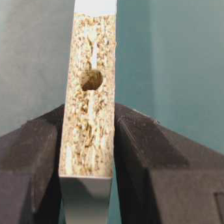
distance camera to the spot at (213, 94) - 0.191 metres
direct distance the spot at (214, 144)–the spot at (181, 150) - 0.092 metres
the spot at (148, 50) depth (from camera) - 0.203 metres
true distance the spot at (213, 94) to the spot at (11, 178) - 0.130 metres
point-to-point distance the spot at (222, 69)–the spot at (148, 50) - 0.036 metres
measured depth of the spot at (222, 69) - 0.199 metres
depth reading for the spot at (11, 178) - 0.080 metres
